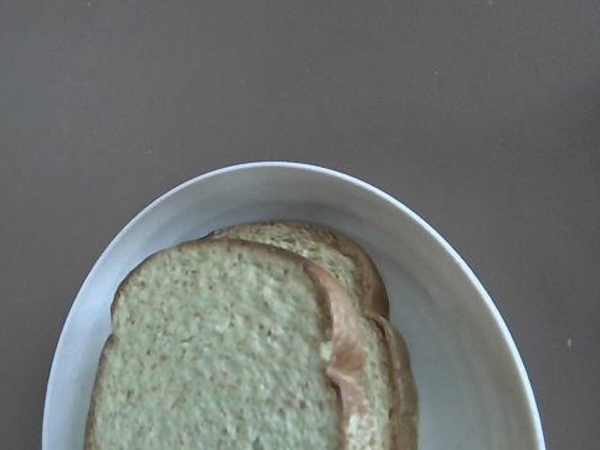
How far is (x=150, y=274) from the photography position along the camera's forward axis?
0.212m

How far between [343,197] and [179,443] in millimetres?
100

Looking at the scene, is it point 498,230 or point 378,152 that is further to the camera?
point 378,152

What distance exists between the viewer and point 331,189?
0.205 meters

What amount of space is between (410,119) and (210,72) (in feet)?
0.342

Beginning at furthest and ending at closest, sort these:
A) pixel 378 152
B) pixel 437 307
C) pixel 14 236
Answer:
pixel 14 236, pixel 378 152, pixel 437 307

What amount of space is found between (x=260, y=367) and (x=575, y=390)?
9.7 cm

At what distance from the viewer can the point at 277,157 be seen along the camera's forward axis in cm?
24.5

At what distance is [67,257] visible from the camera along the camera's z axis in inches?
11.75

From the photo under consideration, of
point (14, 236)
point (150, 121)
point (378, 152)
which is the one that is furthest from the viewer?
point (14, 236)

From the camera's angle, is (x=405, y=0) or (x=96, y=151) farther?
(x=96, y=151)

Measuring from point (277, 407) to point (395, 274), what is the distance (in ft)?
0.202

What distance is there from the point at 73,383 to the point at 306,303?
131mm

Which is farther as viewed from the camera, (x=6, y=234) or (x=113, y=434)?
(x=6, y=234)

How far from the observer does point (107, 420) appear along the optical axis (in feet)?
0.683

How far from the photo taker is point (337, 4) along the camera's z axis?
242 mm

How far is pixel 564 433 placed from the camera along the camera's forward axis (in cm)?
18.0

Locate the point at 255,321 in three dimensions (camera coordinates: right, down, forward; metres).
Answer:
(-0.015, 0.032, 0.190)

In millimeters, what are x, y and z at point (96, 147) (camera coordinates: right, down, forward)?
(-109, -41, 301)

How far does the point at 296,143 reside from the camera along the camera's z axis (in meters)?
0.241

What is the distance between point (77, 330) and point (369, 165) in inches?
5.78

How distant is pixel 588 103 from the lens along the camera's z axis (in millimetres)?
190

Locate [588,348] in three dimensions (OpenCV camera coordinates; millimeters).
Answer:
(88, 38, 180)
